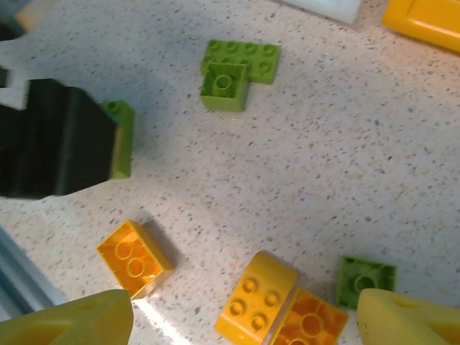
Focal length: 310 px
Quick check: fingertips to the yellow lego seen at 249,313, along the approach axis, how far?
A. 7.1 cm
B. 15.2 cm
C. 32.9 cm
D. 3.3 cm
-> A
How much do the fingers need to go left or right to get in line with the small green square seen at 360,274?
A. right: 7.3 cm
B. left: 7.3 cm
-> A
How far is the yellow lego seen at 249,313 from the tool's pointing line, up or down, in the wrist camera image?
A. down: 8.2 cm
B. up: 8.2 cm
-> A
Give the horizontal offset in the image from the fingertips to the yellow lego seen at 249,313. Answer in cm.
-> Right: 0.5 cm
